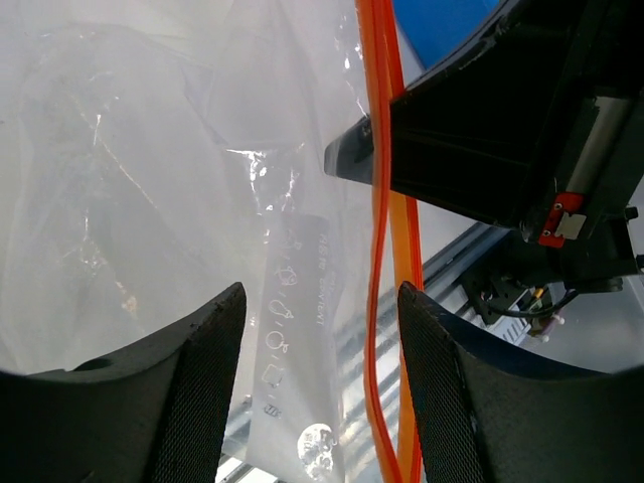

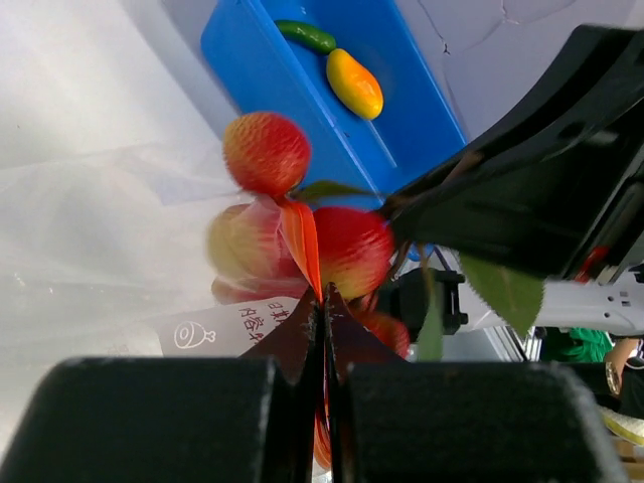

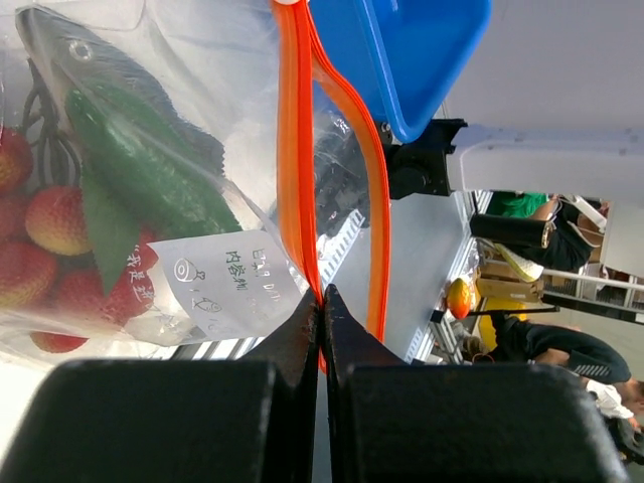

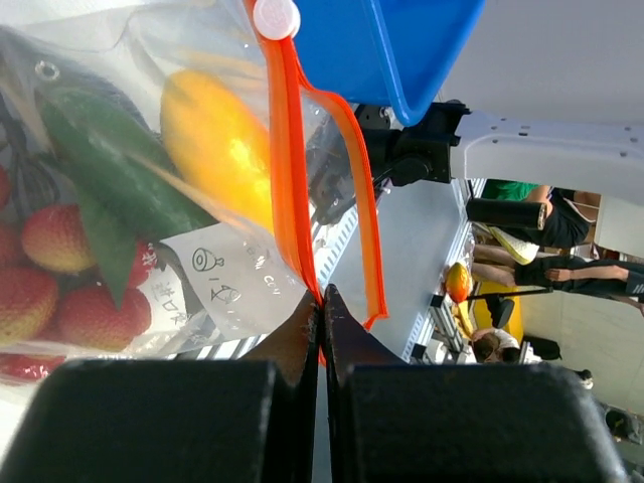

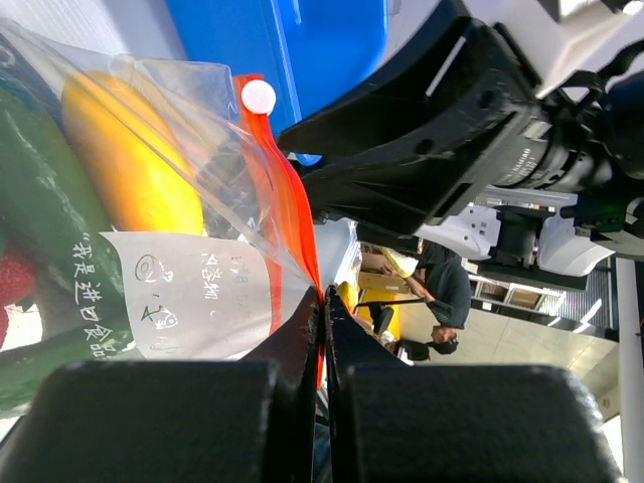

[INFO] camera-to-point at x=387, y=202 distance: 216 mm
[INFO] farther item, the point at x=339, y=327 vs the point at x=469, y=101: The point at x=469, y=101
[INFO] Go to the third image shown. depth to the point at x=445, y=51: 493 mm
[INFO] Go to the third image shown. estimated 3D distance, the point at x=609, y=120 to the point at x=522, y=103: 138 mm
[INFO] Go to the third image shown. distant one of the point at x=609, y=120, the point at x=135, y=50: The point at x=609, y=120
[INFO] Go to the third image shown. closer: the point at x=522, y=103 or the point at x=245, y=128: The point at x=245, y=128
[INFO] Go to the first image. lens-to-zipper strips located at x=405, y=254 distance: 177 mm
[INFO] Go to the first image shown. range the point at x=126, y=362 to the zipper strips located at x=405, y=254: 127 mm
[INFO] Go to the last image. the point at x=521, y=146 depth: 195 mm
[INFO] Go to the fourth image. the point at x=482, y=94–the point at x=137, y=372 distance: 815 mm
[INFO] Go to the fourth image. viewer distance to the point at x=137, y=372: 34 mm
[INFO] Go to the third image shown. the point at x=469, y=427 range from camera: 31 mm
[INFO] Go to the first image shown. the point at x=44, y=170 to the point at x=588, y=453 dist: 339 mm
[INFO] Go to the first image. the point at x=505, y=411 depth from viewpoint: 62 mm
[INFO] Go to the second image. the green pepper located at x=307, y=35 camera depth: 588 mm
